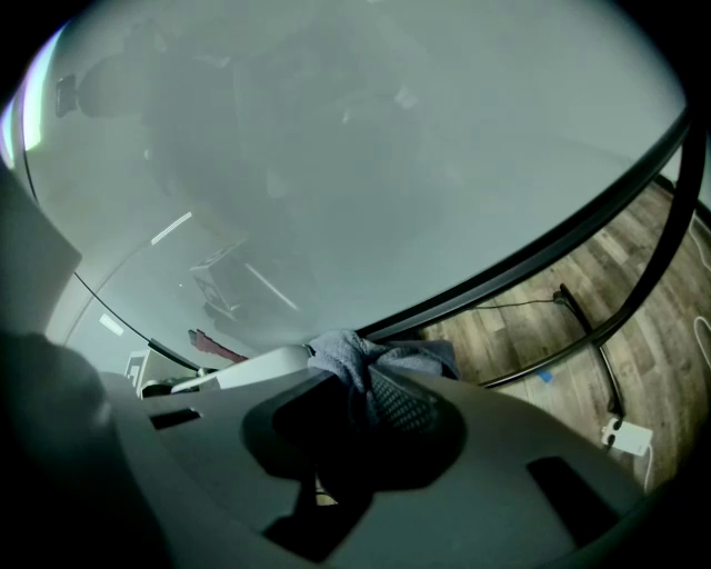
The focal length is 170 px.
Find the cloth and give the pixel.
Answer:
(367, 359)

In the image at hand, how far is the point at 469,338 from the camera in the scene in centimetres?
61.4

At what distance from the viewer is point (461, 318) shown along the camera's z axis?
26.89 inches

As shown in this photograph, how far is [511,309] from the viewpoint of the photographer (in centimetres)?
53.5

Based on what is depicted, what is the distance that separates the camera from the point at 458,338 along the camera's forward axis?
648 mm

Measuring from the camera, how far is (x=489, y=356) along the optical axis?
1.700ft

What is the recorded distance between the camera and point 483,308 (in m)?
0.63

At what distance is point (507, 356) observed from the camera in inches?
18.41
